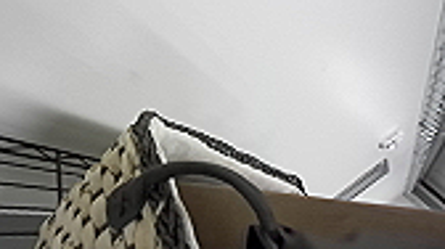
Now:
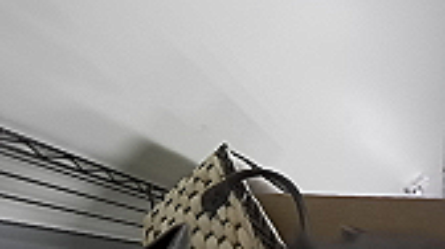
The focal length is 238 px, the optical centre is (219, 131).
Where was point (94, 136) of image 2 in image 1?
out of view
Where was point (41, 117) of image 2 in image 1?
out of view
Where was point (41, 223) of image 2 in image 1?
out of view
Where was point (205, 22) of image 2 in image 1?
out of view
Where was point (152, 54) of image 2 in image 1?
out of view
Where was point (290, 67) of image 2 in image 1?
out of view
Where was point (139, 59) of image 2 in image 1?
out of view
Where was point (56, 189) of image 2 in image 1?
out of view
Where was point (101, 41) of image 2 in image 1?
out of view
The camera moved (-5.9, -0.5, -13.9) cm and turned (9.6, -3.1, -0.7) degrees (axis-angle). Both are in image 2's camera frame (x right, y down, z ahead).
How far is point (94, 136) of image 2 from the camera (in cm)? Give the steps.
In image 1: out of view, so can't triangulate
Depth ~ 41.7 cm
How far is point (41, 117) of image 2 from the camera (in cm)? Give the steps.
In image 1: out of view, so can't triangulate
Depth ~ 36.4 cm
